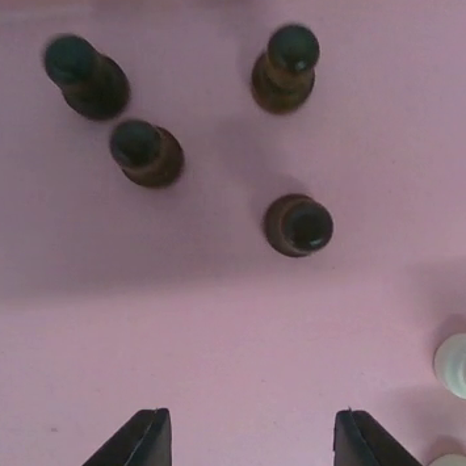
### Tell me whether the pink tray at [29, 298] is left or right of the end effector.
I'd say left.

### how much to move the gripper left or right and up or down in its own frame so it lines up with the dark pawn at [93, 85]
The gripper should go 3.5 cm to the left and 5.8 cm up.

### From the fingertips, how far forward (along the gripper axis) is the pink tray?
Estimated 4.1 cm.

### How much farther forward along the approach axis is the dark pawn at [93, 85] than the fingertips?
4.2 cm in the pointing direction.

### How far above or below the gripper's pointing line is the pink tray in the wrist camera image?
Target offset 0.7 cm up.

